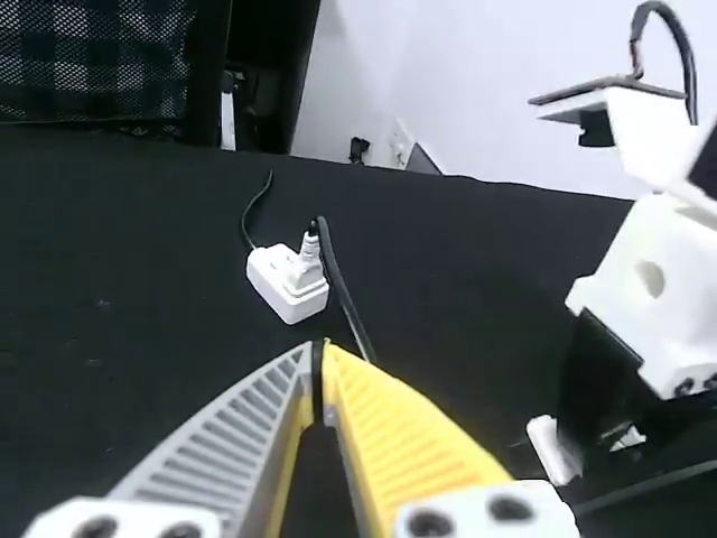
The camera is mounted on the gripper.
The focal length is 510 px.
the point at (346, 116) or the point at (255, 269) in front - The point at (255, 269).
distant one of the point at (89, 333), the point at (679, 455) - The point at (679, 455).
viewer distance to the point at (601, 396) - 15.4 cm.
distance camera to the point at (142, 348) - 25.4 cm.
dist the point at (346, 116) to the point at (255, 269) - 135.3 cm.
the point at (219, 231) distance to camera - 33.5 cm.
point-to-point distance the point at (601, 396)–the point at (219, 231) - 25.0 cm.
